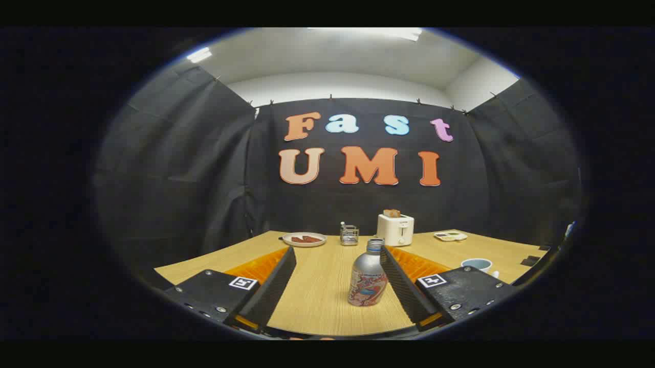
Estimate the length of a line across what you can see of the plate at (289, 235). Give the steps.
Real size ≈ 19.7 cm
Opposite edges: (282, 239), (326, 239)
Apparent size = 326 - 282 = 44 px
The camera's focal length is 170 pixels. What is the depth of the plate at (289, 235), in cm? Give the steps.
Depth = focal length * real size / apparent size = 170 * 19.7 / 44 = 76.1 cm
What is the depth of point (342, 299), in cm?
26.4
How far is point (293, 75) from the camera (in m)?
1.256
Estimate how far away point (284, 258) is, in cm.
12.0
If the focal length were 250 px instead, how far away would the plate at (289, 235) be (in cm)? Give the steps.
Depth = focal length * real size / apparent size = 250 * 19.7 / 44 = 111.9 cm
